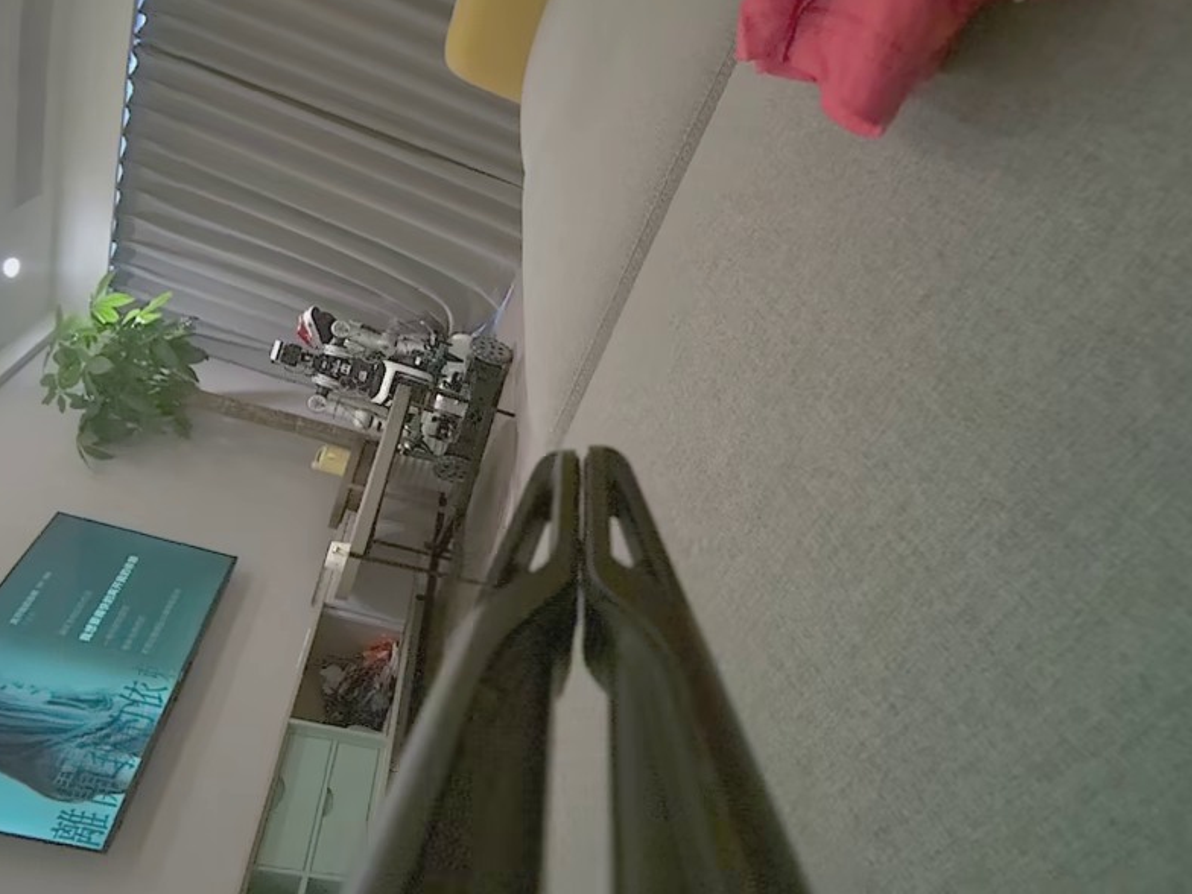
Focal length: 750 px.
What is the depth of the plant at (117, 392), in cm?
363.1
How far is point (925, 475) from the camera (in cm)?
19.9
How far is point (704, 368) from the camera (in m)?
0.331
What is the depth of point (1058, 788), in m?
0.155
